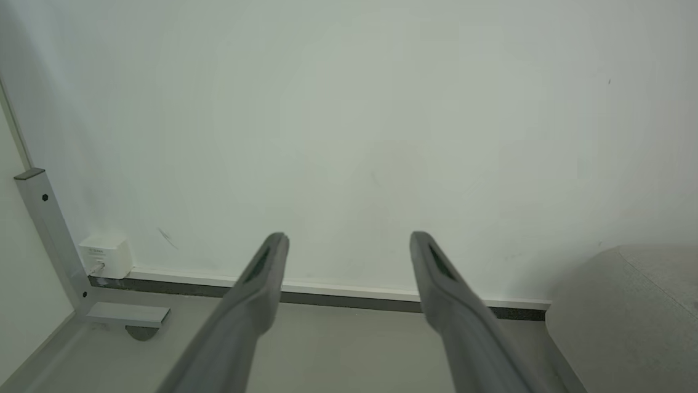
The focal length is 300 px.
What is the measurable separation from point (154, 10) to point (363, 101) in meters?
0.390

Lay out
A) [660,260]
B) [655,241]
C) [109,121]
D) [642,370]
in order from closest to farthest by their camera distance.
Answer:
1. [642,370]
2. [660,260]
3. [109,121]
4. [655,241]

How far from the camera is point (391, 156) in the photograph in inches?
24.37

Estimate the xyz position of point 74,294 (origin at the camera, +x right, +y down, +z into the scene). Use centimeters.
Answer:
(-55.5, 19.6, 56.0)

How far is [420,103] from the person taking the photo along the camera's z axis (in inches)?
22.74

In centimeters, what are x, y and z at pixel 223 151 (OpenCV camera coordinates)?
(-25.6, -9.2, 61.0)

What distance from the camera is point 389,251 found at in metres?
0.716

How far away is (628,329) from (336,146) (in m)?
0.591

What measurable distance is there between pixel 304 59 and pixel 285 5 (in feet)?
0.282

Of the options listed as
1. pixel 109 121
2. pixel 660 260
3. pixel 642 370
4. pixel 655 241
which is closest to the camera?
pixel 642 370

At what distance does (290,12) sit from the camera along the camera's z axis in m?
0.515

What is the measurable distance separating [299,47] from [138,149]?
0.389 meters

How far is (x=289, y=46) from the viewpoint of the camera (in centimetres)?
53.6

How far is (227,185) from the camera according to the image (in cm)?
64.0

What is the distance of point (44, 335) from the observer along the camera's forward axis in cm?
50.4

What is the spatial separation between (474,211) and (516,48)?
320mm

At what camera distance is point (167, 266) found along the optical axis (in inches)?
28.65

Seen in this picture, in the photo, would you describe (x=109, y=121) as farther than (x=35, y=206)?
Yes

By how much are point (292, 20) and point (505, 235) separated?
0.627 m

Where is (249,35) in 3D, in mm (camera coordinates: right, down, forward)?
(-172, -278, 528)

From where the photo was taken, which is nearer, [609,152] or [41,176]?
[41,176]

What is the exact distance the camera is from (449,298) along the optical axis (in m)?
0.077

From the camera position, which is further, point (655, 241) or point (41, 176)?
point (655, 241)
